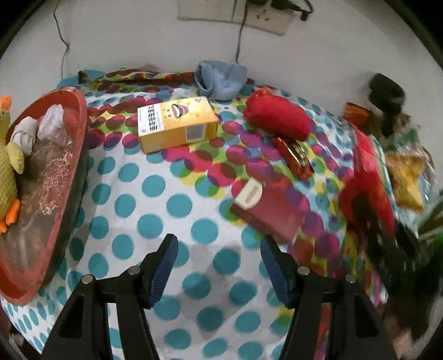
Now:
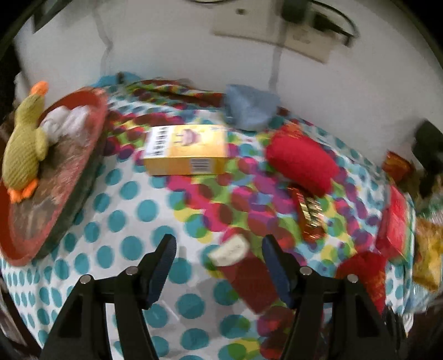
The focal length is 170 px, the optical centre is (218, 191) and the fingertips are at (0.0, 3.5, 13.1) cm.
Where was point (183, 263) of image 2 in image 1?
[207, 222]
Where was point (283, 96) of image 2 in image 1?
[248, 68]
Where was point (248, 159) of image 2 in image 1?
[231, 123]
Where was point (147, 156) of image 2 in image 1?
[143, 133]
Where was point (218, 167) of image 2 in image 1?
[210, 132]
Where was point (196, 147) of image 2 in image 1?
[188, 116]
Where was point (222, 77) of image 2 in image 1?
[187, 59]
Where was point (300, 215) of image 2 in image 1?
[288, 160]
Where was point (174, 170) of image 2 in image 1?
[171, 142]
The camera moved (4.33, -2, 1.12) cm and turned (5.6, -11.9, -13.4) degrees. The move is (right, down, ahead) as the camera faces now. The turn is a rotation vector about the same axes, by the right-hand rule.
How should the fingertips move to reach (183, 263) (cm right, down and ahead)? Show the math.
Match in image 1: (207, 222)
Lens distortion: small
Corrected for the turn = (207, 222) rotated by (-5.6, 11.9, 13.4) degrees = (233, 240)
Shift in x = 233 - 183 = 50 px
Pixels from centre = 233 - 218 = 15 px
Depth = (focal length * move right - pixels from centre * move ahead) / shift = (170 * 4.33 - 15 * 1.12) / 50 = (736.1 - 16.8) / 50 = 719.3 / 50 = 14.4 cm
Right of the camera ≈ -3.2 cm
Down from the camera ≈ 6.7 cm
Offset = (right, down, depth) - fingertips = (-3.2, 6.7, 14.4) - (0.0, 3.5, 13.1) = (-3.2, 3.2, 1.3) cm
Between the fingers? no
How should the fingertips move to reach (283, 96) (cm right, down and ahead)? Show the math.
Match in image 1: (248, 68)
Lens distortion: large, but it has little effect on this depth
Corrected for the turn = (248, 68) rotated by (-5.6, 11.9, 13.4) degrees = (310, 98)
Shift in x = 310 - 283 = 27 px
Pixels from centre = 310 - 218 = 92 px
Depth = (focal length * move right - pixels from centre * move ahead) / shift = (170 * 4.33 - 92 * 1.12) / 27 = (736.1 - 103.04) / 27 = 633.06 / 27 = 23.4 cm
Right of the camera ≈ 10.8 cm
Down from the camera ≈ -15.6 cm
Offset = (right, down, depth) - fingertips = (10.8, -15.6, 23.4) - (0.0, 3.5, 13.1) = (10.8, -19.1, 10.3) cm
Between the fingers? no
